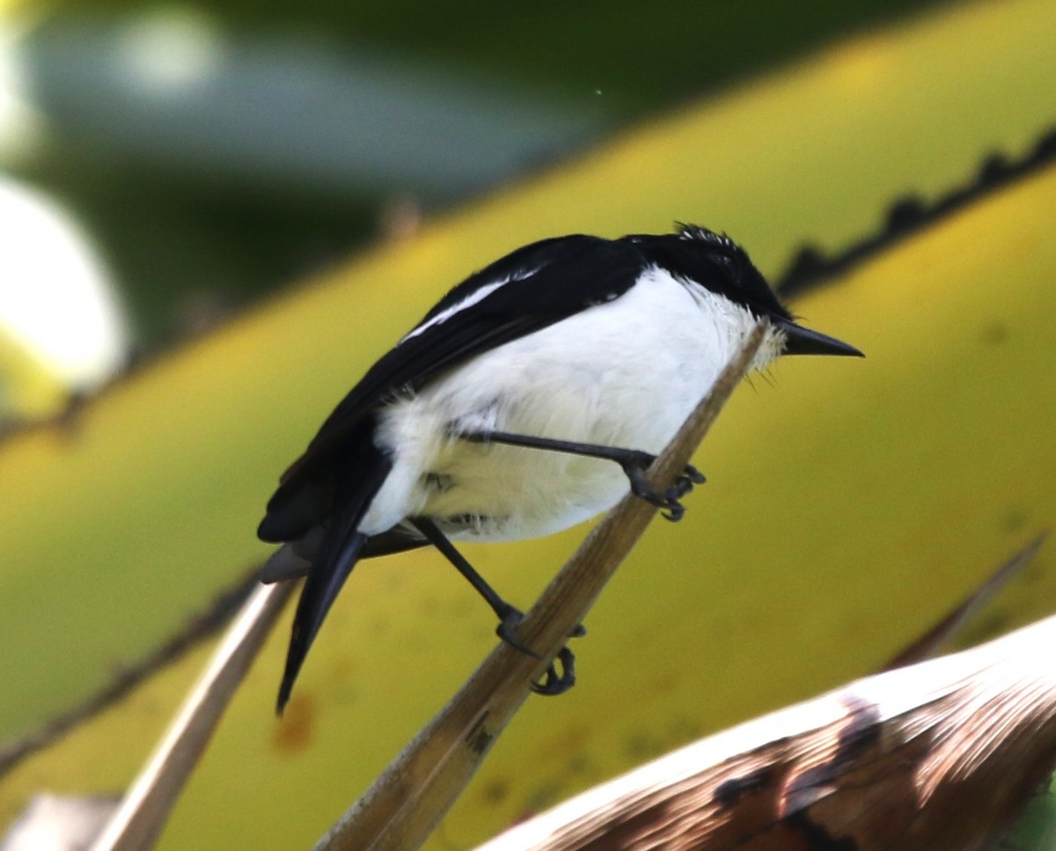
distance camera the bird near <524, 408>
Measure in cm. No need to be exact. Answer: 43 cm
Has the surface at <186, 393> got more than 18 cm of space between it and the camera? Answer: yep
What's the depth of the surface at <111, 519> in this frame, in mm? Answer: 454 mm
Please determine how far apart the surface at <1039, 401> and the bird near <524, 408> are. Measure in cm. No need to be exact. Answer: 9 cm
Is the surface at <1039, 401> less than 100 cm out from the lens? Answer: yep
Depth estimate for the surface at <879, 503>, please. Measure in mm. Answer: 405 mm
